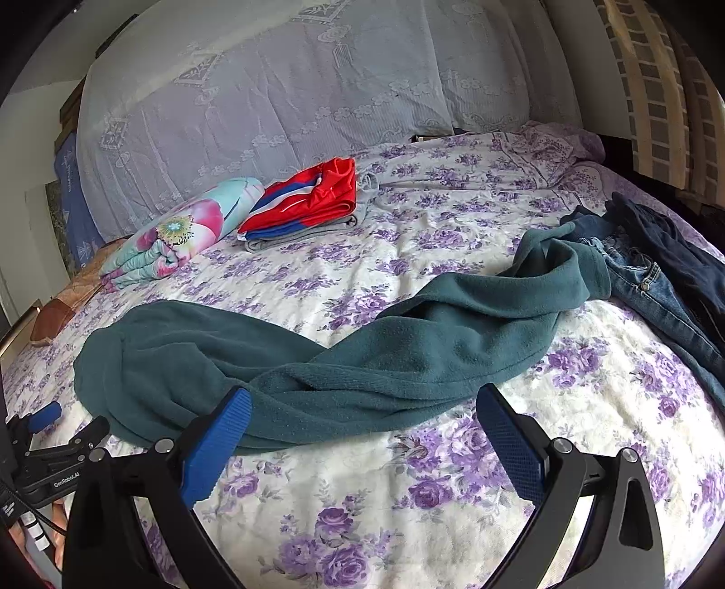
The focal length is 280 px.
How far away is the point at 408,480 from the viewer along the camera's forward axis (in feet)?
0.392

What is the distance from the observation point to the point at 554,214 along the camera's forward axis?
0.379 meters

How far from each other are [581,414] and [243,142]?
96.1 centimetres

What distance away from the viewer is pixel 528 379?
151 mm

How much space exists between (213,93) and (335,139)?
45.6 centimetres

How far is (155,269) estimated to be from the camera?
47.2 cm

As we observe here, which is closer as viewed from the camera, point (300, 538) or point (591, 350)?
point (300, 538)

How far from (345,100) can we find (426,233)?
1.716 ft

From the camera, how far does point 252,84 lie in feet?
1.911

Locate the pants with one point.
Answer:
[363,363]

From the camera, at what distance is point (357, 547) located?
0.297ft

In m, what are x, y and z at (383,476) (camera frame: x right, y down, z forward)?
(0.010, 0.086, 0.123)

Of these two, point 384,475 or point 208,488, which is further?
point 384,475

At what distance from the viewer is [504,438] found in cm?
8.0

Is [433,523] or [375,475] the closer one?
[433,523]

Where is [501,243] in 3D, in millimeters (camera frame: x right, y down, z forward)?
(171, -81, 311)

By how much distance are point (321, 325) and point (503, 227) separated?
29.0cm

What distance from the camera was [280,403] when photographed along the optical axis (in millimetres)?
135
